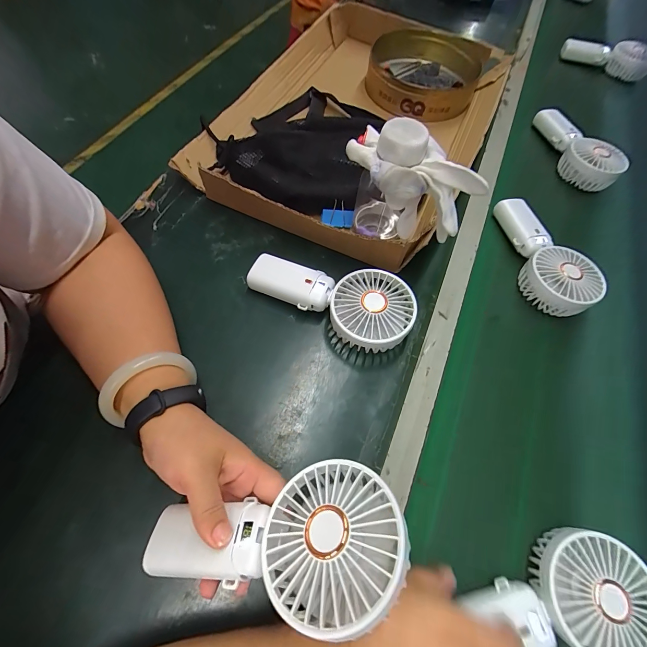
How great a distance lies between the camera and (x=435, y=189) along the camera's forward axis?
11.29 inches

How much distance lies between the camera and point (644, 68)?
0.673 m

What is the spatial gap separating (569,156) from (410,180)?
41.8 cm

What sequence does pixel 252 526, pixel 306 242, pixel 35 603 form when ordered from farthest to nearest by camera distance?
pixel 306 242 > pixel 35 603 > pixel 252 526

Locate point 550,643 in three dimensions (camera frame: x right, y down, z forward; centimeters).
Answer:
(17.4, 24.5, 23.9)

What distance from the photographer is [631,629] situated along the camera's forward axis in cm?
23.7

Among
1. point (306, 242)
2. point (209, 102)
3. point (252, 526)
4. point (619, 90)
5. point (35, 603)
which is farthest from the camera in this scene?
point (209, 102)

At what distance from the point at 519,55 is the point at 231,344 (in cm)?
89.9

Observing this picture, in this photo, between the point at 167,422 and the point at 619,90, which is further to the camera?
the point at 619,90

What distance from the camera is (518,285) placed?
413 millimetres

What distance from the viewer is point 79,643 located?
0.225 meters

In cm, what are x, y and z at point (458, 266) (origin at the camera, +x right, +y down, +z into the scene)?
(18.3, -7.7, 42.2)

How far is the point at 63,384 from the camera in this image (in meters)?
0.299

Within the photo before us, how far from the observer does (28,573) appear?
0.801 feet

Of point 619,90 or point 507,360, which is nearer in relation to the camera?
point 507,360

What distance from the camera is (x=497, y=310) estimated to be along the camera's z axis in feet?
1.339

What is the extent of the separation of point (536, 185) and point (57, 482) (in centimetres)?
78.9

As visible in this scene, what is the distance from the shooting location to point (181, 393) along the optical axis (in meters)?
0.255

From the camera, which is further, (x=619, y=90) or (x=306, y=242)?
(x=619, y=90)

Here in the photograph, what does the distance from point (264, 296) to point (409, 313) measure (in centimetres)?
16.3

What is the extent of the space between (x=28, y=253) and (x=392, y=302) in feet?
0.999

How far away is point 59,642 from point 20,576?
0.195 feet

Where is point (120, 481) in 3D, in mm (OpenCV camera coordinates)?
(-186, 145, 286)
